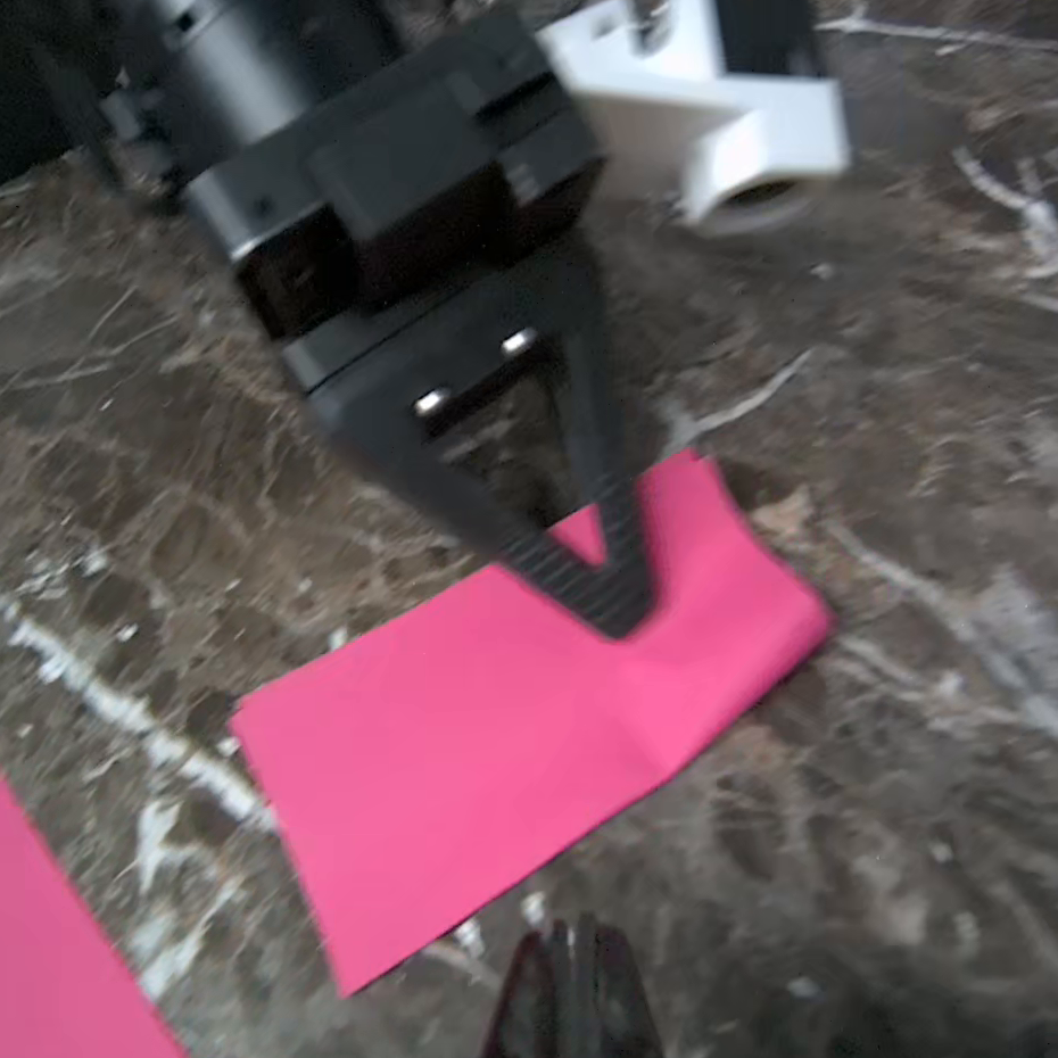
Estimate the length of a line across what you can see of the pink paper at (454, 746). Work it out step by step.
Real span ≈ 12.5 cm
Opposite edges: (288, 853), (764, 548)
Span in the image = √((764 - 288)² + (853 - 548)²) = 565 px
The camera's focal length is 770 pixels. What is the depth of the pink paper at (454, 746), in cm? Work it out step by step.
Depth = focal length × real span / span in the image = 770 × 12.5 / 565 = 17.0 cm
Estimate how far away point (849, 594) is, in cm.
18.0
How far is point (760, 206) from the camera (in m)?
0.190
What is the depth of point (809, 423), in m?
0.216
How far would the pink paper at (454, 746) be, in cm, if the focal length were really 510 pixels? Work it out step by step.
Depth = focal length × real span / span in the image = 510 × 12.5 / 565 = 11.3 cm
